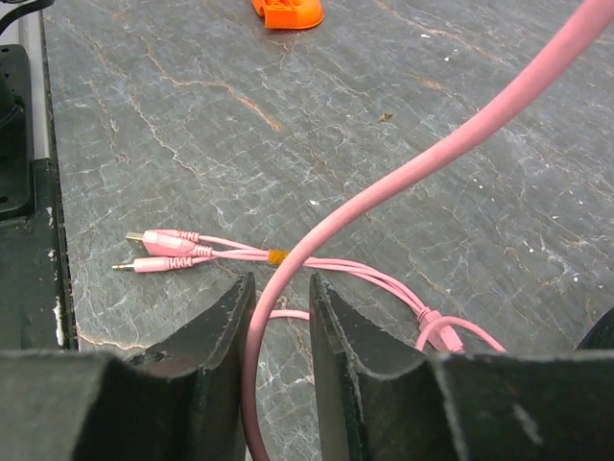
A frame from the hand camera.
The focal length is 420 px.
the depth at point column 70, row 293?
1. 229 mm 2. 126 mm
1
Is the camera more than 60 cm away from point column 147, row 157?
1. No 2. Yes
1
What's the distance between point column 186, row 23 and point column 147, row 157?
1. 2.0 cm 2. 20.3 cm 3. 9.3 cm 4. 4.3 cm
2
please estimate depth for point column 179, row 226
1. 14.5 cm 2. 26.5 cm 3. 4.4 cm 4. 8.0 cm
2
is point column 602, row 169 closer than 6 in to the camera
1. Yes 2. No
2
